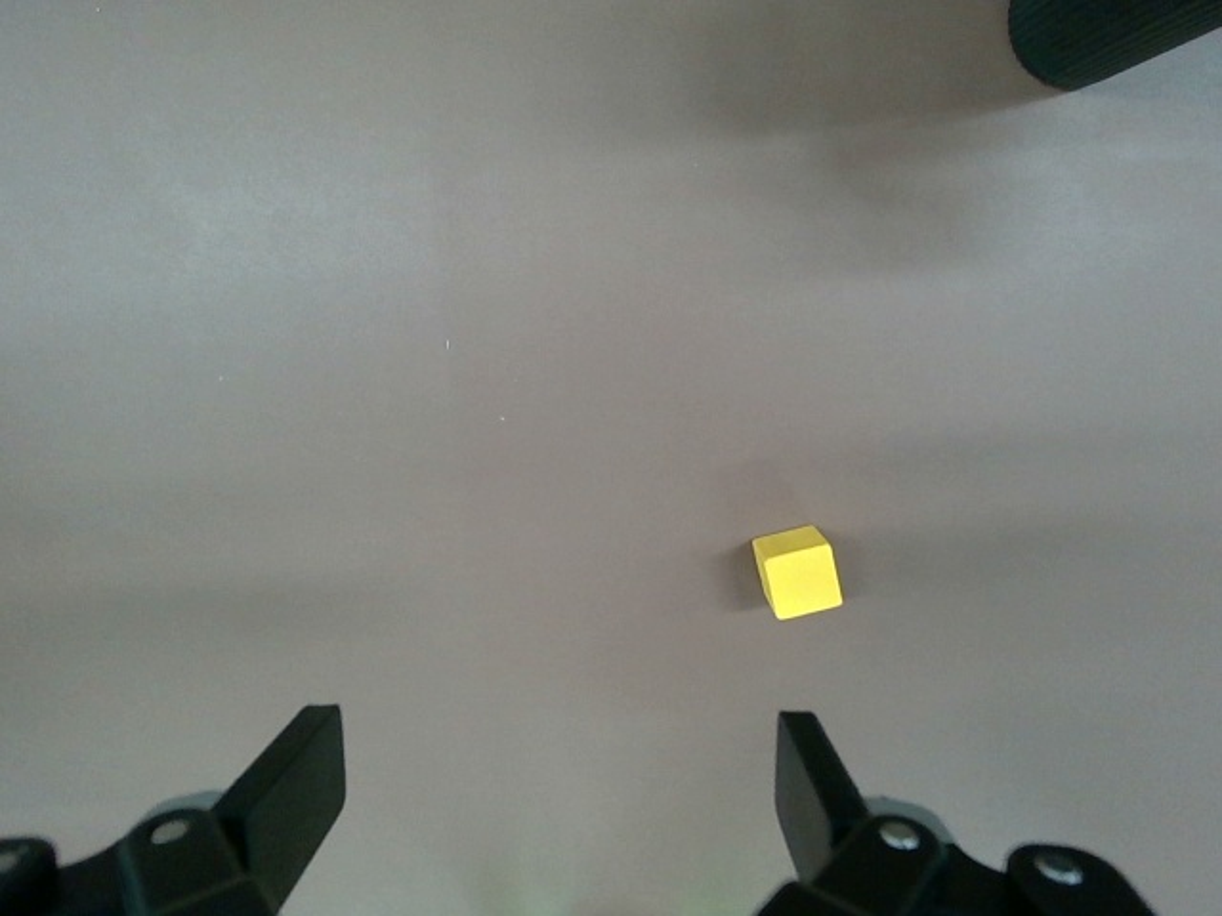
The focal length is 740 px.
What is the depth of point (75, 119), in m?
0.52
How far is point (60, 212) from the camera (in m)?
0.53
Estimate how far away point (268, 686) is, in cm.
60.9
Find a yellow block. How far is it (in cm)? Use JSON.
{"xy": [795, 562], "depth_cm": 53.2}
